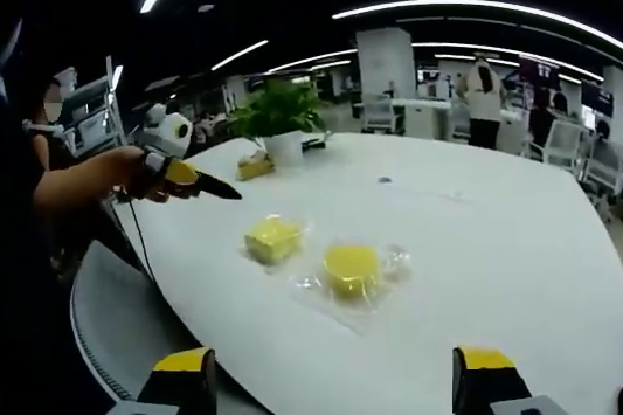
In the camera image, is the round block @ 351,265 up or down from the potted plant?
Down.
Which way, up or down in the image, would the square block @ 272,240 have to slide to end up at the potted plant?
Up.
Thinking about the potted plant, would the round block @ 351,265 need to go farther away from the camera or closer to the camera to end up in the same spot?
Farther.
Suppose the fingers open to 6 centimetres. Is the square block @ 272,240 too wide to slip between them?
Yes.
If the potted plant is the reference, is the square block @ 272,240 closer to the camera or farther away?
Closer.
